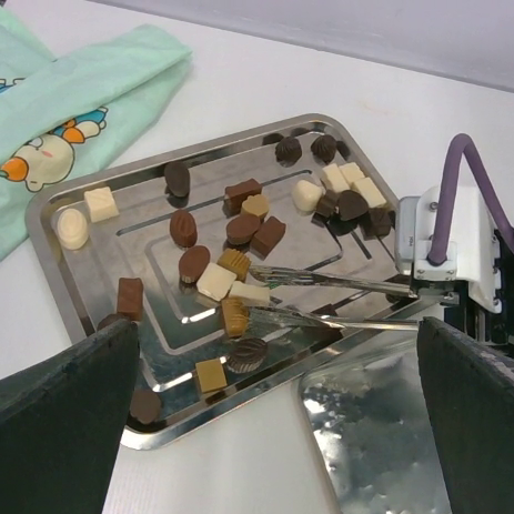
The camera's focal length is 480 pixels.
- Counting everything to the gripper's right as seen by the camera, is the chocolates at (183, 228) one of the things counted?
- No.
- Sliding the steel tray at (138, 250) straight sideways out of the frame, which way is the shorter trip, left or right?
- Left.
